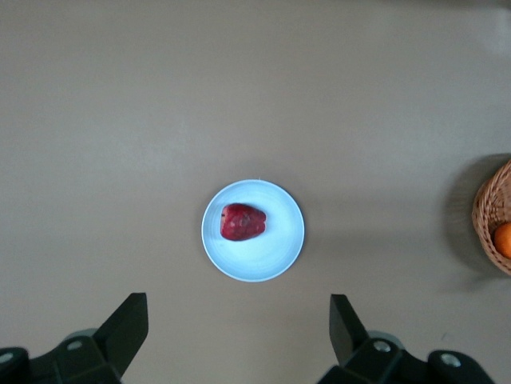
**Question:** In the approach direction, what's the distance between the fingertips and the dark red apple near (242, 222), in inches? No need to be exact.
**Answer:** Still 15 in.

